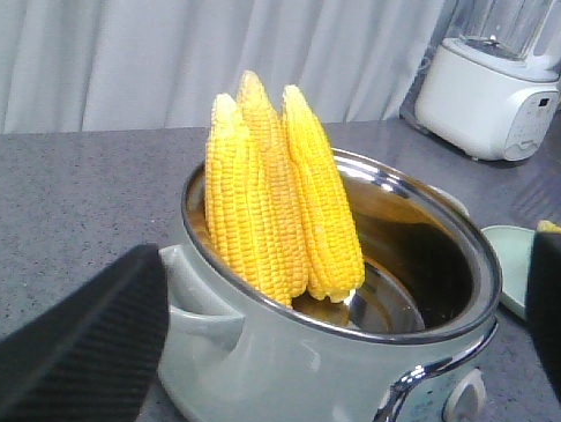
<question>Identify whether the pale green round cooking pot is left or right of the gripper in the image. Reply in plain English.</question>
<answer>Relative to the end effector, the pale green round cooking pot falls on the right.</answer>
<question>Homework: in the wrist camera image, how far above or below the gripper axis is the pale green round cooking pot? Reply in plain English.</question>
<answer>Looking through the wrist camera, the vertical separation between the gripper's forward line and the pale green round cooking pot is 16.0 centimeters down.</answer>
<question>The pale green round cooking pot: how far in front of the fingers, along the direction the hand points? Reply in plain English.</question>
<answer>In the gripper's forward direction, the gap from the tips to the pale green round cooking pot measures 14.6 centimeters.</answer>
